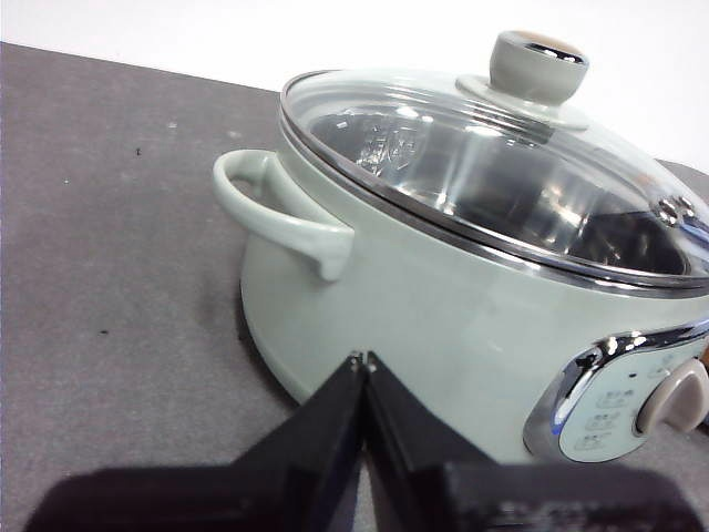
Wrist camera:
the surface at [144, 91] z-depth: 59.0 centimeters
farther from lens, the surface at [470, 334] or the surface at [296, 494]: the surface at [470, 334]
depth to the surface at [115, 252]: 33.4 centimeters
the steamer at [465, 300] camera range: 18.5 centimeters
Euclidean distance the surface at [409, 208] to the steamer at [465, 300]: 4.0 centimeters
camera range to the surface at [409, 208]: 18.2 centimeters
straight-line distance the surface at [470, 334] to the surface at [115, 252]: 25.2 centimeters
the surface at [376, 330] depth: 20.4 centimeters
